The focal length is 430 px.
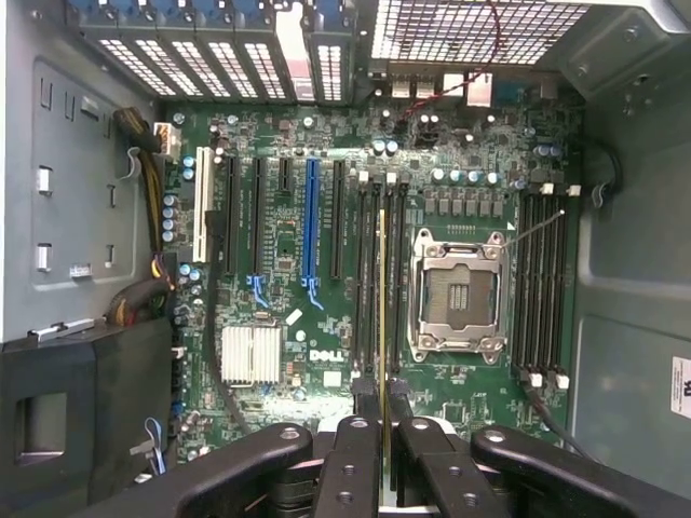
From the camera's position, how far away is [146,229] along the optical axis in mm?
321

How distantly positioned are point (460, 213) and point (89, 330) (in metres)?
0.264

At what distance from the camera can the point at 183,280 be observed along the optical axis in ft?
1.066

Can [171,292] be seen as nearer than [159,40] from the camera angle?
No

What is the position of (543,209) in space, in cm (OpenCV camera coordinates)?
(15.5, -4.2, 32.9)

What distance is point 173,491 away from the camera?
0.252 ft

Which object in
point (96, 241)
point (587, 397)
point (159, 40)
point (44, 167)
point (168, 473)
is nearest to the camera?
point (168, 473)

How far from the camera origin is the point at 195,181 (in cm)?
31.8

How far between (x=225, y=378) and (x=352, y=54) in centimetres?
24.7

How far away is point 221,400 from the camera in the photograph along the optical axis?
1.102ft

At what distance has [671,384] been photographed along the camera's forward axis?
23.4 centimetres

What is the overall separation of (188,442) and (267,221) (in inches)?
7.37

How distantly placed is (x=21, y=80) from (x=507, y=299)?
0.330 meters

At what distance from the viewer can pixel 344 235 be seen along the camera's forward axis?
332 millimetres

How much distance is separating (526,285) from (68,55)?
0.333 meters

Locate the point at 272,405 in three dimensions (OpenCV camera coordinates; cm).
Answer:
(-5.7, 11.2, 33.6)

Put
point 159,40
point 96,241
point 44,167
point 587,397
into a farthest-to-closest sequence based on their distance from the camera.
point 587,397 > point 96,241 > point 159,40 > point 44,167

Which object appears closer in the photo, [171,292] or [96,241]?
[96,241]

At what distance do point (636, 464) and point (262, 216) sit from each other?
0.985ft

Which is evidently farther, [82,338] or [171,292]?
[171,292]

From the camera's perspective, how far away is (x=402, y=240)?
0.331 m

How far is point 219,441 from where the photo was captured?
337 millimetres

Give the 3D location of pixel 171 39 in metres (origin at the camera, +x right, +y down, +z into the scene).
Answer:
(-0.095, -0.124, 0.232)
